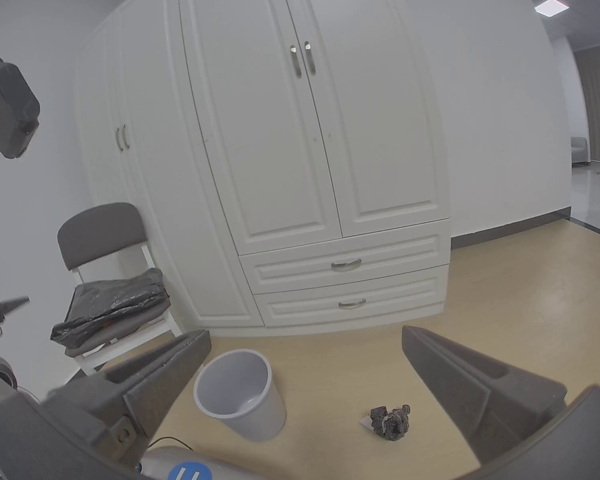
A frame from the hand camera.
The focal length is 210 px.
Q: For the spot at 385,275 and the spot at 458,272, which is farther from the camera?
A: The spot at 458,272.
Q: Distance of the spot at 188,390 relative to the spot at 359,276? No need to be exact. Write numbers in words.
A: Eighty-five centimetres.
Q: The spot at 163,213 is how far from the camera? No need to be exact. Write numbers in words.
A: Seventy-seven centimetres.
Q: How far away does the spot at 340,257 sit from the point where this was shot? No need to be exact. Write numbers in words.
A: Seventy-four centimetres.
